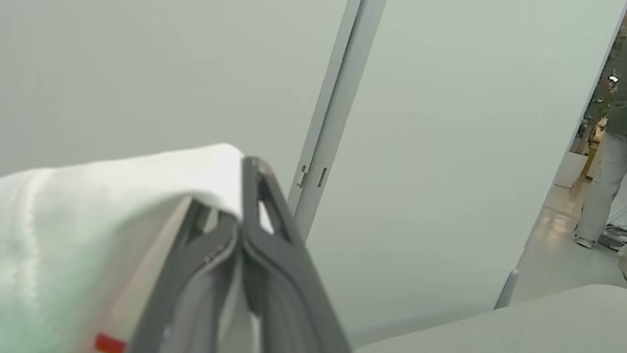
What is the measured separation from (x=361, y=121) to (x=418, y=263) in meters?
0.454

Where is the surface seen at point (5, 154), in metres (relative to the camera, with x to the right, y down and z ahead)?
(-0.313, -0.021, 0.442)

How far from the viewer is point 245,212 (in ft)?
0.275

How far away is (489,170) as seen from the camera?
1200mm

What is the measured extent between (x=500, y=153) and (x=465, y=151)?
6.20 inches

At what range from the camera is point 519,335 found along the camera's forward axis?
75.7 centimetres

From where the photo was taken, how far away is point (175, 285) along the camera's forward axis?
0.070 metres

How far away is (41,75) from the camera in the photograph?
436 mm

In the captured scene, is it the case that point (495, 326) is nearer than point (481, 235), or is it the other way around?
point (495, 326)

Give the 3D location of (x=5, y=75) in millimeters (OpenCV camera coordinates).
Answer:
(-295, -97, 412)

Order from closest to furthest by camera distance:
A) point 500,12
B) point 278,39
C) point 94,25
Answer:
point 94,25 < point 278,39 < point 500,12

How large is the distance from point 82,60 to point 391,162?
1.997 feet

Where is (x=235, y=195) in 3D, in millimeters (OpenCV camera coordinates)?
(-14, 3, 86)

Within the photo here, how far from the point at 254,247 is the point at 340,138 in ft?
2.409

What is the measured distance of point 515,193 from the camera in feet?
4.448

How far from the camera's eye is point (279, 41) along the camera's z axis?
638 millimetres

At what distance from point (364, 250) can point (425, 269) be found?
261mm

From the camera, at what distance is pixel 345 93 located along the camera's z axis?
0.776m

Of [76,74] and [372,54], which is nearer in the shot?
[76,74]

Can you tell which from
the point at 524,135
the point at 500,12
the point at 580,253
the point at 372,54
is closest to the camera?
the point at 372,54

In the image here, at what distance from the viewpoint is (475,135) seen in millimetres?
1095

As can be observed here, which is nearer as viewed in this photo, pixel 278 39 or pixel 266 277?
pixel 266 277

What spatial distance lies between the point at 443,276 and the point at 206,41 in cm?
91.8
